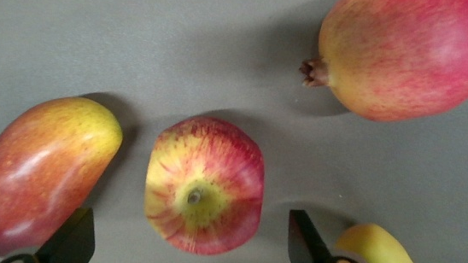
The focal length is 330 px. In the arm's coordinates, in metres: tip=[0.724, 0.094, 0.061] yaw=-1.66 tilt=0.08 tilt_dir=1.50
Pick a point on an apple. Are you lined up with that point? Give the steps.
Apple: pixel (205, 197)
Going straight down, the gripper lands at: (191, 227)
Offset right in the image ≈ 0.008 m
Offset up in the image ≈ 0.014 m
Image right, in the arm's axes = (cos(yaw), sin(yaw)) = (cos(-1.66), sin(-1.66)) = (-0.089, -0.996)
Image up, in the arm's axes = (-sin(yaw), cos(yaw)) = (0.996, -0.089)
Move = offset right · image right + offset up · image up = 0.008 · (-0.089, -0.996) + 0.014 · (0.996, -0.089) = (0.013, -0.009) m
New position = tip + move = (0.724, 0.094) + (0.013, -0.009) = (0.737, 0.085) m
Length of the move = √(0.013² + (-0.009)²) = 0.016 m
Lined up (within 0.02 m)? 0.016 < 0.02, so yes
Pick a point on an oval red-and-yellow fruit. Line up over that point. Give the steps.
Oval red-and-yellow fruit: pixel (34, 172)
Going straight down, the gripper lands at: (191, 227)
Offset right in the image ≈ -0.087 m
Offset up in the image ≈ 0.024 m
Image right, in the arm's axes = (cos(yaw), sin(yaw)) = (cos(-1.66), sin(-1.66)) = (-0.089, -0.996)
Image up, in the arm's axes = (-sin(yaw), cos(yaw)) = (0.996, -0.089)
Move = offset right · image right + offset up · image up = -0.087 · (-0.089, -0.996) + 0.024 · (0.996, -0.089) = (0.032, 0.085) m
New position = tip + move = (0.724, 0.094) + (0.032, 0.085) = (0.756, 0.179) m
Length of the move = √(0.032² + 0.085²) = 0.091 m
Lined up to begin with (within 0.02 m)? 0.091 ≥ 0.02, so no
